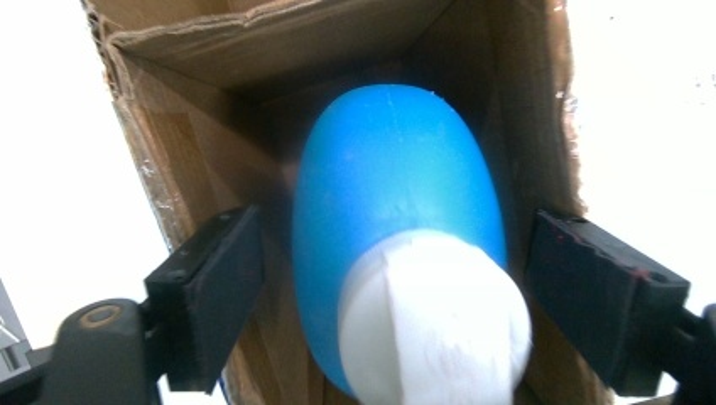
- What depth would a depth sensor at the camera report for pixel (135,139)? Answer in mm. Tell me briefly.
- Its depth is about 94 millimeters.
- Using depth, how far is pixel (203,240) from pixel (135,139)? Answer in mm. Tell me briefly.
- Straight line: 37 millimeters.
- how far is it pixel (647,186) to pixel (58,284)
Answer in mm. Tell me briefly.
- That's roughly 449 millimeters.
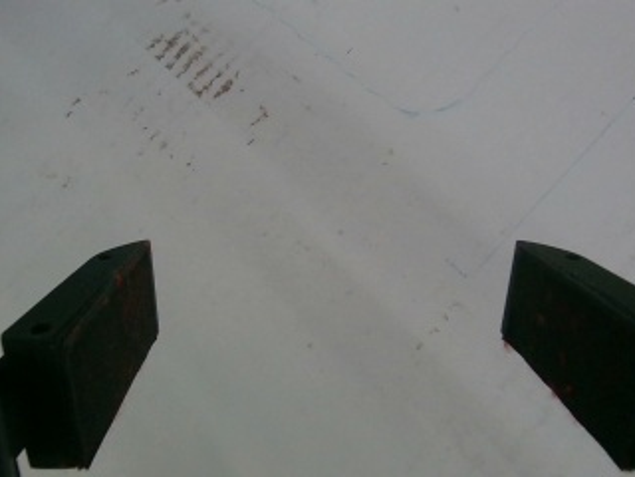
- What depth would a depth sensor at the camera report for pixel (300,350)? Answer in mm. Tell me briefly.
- Its depth is about 213 millimeters.
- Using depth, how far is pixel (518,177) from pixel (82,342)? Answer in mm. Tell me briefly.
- Straight line: 224 millimeters.
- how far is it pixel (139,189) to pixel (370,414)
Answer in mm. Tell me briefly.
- That's roughly 172 millimeters.
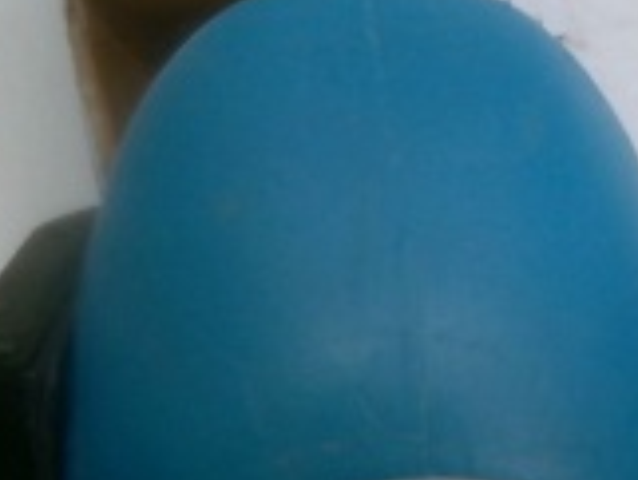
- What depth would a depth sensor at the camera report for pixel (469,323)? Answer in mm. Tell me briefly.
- Its depth is about 70 millimeters.
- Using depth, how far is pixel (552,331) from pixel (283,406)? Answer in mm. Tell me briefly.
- Straight line: 23 millimeters.
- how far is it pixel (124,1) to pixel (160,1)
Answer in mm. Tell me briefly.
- That's roughly 12 millimeters.
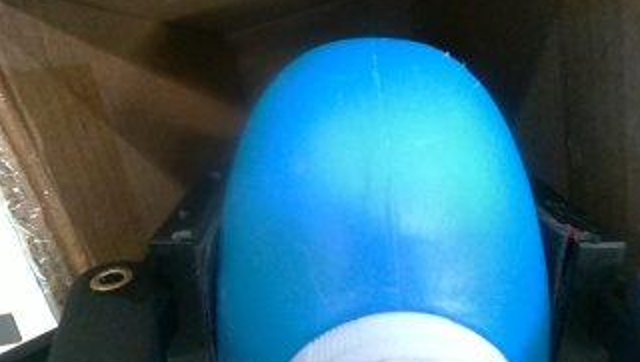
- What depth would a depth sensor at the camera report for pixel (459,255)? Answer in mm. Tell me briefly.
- Its depth is about 67 millimeters.
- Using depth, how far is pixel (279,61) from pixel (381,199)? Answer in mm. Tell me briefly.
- Straight line: 170 millimeters.
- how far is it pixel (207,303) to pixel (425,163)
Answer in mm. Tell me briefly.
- That's roughly 44 millimeters.
